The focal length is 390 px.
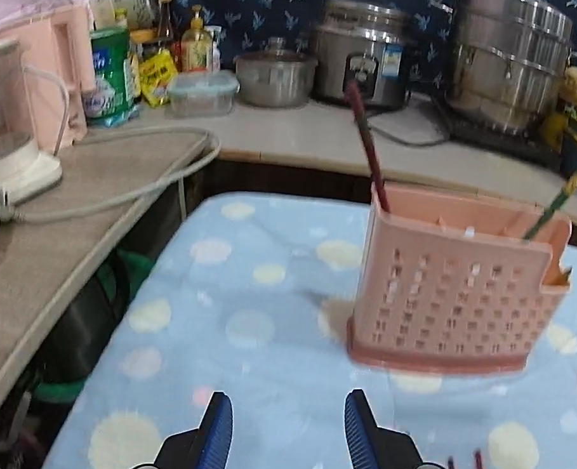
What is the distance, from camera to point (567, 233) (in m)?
0.290

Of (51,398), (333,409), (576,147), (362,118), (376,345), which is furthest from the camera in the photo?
(576,147)

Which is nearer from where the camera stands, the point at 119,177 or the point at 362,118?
the point at 362,118

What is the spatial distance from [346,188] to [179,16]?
870mm

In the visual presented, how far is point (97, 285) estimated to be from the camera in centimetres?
56.3

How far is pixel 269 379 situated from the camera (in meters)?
0.314

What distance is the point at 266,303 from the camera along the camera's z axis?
1.284ft

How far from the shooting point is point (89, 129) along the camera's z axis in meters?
0.673

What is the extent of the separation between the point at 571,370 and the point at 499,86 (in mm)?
600

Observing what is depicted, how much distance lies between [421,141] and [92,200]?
61.1cm

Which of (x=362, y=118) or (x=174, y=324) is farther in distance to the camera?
(x=174, y=324)

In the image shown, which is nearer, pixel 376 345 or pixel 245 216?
pixel 376 345

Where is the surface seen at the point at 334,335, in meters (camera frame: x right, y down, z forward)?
(0.044, 0.095, 0.359)

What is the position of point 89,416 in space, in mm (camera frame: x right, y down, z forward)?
(-168, 145, 268)

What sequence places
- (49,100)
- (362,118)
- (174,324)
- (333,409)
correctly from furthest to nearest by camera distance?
1. (49,100)
2. (174,324)
3. (333,409)
4. (362,118)

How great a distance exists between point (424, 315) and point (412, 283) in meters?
0.035

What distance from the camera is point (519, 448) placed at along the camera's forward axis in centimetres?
25.2

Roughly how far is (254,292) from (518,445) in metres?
0.301

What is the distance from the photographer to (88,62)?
523 millimetres

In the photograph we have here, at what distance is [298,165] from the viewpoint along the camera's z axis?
635 mm

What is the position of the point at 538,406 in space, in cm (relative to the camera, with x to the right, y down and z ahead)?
(23.9, 15.2, 28.7)

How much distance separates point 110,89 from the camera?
0.697 metres

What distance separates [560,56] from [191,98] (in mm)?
789
